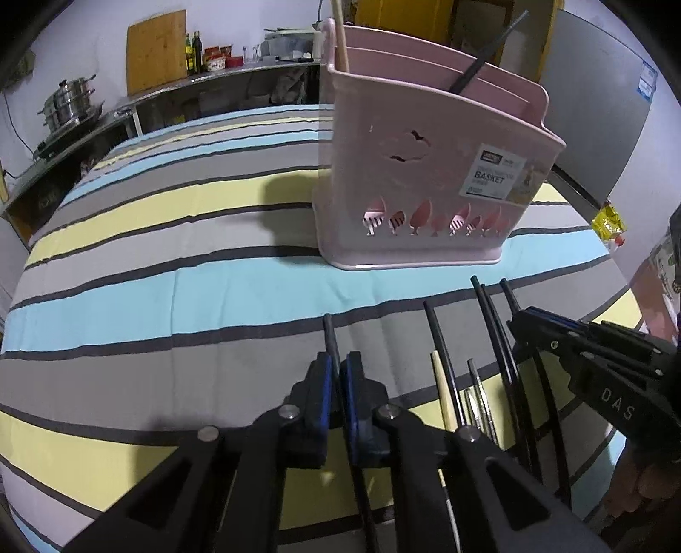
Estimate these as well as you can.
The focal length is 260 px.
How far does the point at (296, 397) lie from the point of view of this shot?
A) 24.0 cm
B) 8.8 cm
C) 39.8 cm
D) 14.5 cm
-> B) 8.8 cm
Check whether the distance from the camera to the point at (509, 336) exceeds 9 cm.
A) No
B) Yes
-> B) Yes
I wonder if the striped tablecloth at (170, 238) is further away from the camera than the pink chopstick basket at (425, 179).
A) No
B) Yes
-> B) Yes
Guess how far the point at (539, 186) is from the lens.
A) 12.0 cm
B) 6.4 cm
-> A) 12.0 cm
